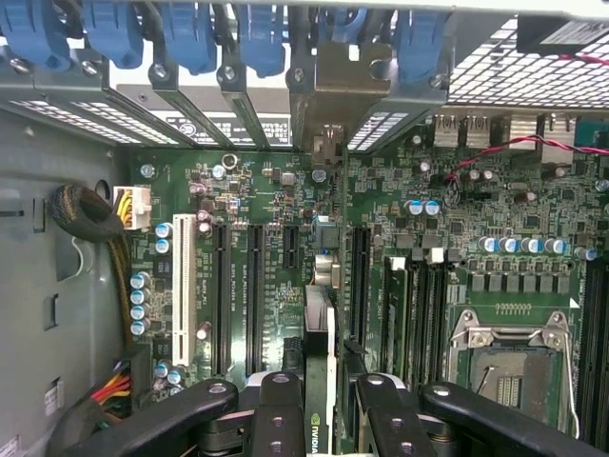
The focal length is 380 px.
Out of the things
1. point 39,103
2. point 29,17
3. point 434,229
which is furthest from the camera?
point 434,229

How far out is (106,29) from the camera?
9.5 centimetres

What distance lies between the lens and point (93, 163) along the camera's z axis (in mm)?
191

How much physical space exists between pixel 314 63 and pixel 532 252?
188 mm

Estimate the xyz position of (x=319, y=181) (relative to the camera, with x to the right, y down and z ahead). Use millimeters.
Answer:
(9, -30, 220)

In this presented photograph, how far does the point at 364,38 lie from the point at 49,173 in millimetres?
140

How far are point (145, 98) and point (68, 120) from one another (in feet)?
0.157

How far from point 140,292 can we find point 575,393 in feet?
0.887

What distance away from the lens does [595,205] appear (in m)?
0.224

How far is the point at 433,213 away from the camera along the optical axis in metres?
0.215

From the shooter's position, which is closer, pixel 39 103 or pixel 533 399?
pixel 39 103

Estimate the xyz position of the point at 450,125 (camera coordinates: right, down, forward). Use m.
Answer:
(0.080, -0.059, 0.203)

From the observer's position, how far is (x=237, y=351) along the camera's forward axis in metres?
0.224

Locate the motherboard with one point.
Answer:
(456, 189)

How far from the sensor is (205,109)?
137 millimetres

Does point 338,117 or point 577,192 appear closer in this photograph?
point 338,117

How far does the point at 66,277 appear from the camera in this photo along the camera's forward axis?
17.3 centimetres

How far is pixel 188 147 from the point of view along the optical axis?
21.4 cm

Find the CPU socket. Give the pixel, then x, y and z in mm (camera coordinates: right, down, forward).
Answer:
(505, 367), at (124, 82, 227)
